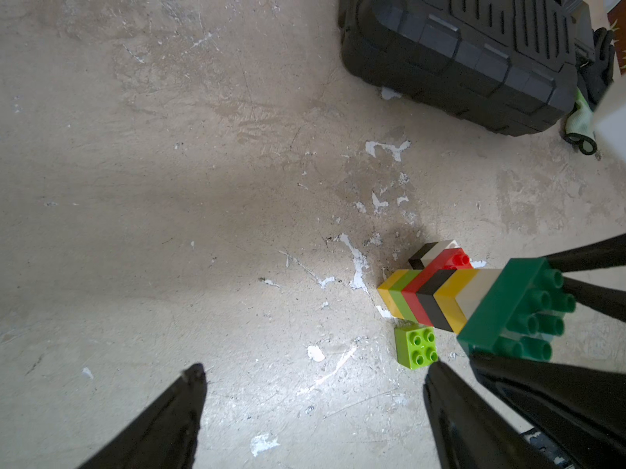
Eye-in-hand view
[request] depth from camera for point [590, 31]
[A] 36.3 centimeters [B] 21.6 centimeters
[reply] [A] 36.3 centimeters
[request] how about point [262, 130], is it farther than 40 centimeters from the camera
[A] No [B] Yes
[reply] [A] No
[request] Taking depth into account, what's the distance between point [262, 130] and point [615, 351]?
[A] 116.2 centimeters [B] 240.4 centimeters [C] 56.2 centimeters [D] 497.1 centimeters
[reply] [C] 56.2 centimeters
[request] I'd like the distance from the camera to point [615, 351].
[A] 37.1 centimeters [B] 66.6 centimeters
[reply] [A] 37.1 centimeters
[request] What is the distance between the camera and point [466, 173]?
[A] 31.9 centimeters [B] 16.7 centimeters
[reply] [A] 31.9 centimeters
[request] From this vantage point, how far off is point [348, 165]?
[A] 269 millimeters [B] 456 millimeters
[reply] [A] 269 millimeters
